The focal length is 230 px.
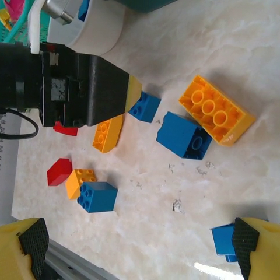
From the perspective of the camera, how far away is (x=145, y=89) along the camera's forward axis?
0.977ft

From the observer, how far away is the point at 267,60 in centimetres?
18.8

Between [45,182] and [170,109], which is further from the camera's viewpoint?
[45,182]

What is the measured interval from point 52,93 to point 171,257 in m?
0.20

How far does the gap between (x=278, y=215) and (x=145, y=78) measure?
0.698ft

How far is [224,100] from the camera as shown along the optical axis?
187 mm

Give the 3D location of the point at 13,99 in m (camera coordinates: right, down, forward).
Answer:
(-0.105, -0.033, 0.189)

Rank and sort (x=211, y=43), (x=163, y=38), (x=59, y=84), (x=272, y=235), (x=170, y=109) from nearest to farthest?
(x=272, y=235), (x=59, y=84), (x=211, y=43), (x=170, y=109), (x=163, y=38)

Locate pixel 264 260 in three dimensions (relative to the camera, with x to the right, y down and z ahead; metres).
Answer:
(0.039, 0.038, 0.072)

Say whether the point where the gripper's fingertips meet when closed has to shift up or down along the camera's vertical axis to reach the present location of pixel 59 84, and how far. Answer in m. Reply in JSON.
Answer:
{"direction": "up", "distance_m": 0.080}

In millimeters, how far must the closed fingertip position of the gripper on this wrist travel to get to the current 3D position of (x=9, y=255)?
47

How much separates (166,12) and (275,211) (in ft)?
0.83

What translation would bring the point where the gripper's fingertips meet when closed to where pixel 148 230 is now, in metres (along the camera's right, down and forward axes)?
(0.009, 0.068, 0.170)

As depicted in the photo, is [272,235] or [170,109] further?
[170,109]

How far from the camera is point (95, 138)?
336mm

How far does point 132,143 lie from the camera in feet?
1.00

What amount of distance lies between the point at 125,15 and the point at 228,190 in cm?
29.9

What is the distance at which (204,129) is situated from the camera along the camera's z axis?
20.6 cm

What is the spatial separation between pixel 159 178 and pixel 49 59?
164mm

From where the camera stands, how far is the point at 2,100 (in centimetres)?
18.6

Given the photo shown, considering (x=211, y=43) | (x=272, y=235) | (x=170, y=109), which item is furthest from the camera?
(x=170, y=109)

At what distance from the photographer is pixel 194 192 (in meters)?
0.22

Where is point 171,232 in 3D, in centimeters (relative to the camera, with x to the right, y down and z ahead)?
(3.3, 9.7, 23.8)

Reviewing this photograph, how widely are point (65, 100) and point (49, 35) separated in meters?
0.29

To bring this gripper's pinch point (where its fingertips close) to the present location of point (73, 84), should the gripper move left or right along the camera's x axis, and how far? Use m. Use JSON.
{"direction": "left", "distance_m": 0.055}

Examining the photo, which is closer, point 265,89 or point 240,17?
point 265,89

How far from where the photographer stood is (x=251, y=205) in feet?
0.60
